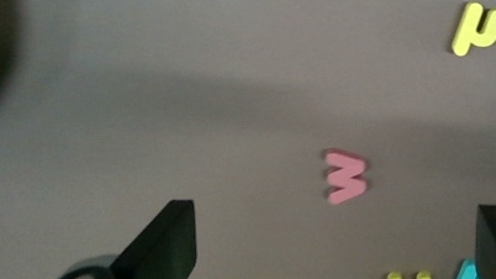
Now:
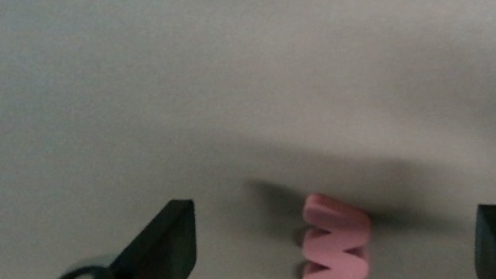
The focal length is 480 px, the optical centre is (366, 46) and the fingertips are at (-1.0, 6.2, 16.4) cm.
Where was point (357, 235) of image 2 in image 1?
[357, 167]
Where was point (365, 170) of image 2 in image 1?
[357, 128]
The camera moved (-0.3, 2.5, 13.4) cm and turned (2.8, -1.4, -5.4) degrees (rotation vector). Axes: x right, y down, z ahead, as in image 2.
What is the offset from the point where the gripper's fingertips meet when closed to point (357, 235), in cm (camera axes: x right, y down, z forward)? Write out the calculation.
In image 1: (357, 167)
Lens distortion: small
With the camera's turn undone = (357, 167) rotated by (-2.8, 1.4, 5.4) degrees = (356, 191)
Disparity in y = 191 − 235 = -44 px
Pixels from centre = 191 − 46 = 145 px
Depth = (focal length × move down − pixels from centre × move ahead) / disparity = (480 × 2.5 − 145 × 13.4) / (-44) = (1200 − 1943) / (-44) = -743 / (-44) = 16.9 cm
Right of the camera = (x − centre x) × depth / focal length = (357 − 366) × 16.9 / 480 = -0.3 cm
Down from the camera = (y − centre y) × depth / focal length = (235 − 46) × 16.9 / 480 = 6.7 cm
From the fingertips = (right, down, depth) − fingertips = (-0.3, 6.7, 16.9) − (-1.0, 6.2, 16.4) = (0.7, 0.5, 0.5) cm
Between the fingers? yes
